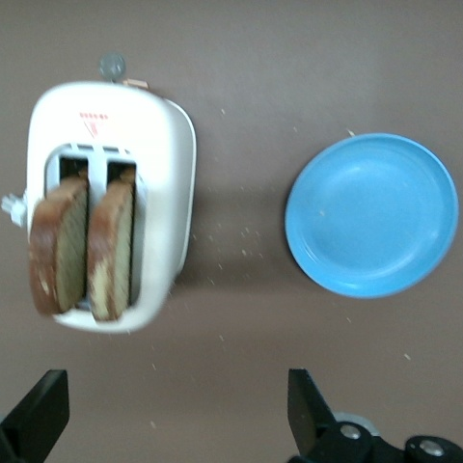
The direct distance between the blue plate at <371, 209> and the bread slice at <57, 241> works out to 36.7cm.
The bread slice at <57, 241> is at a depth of 26.4cm.
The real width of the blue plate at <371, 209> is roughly 19.6cm.
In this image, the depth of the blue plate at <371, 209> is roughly 45.7cm.
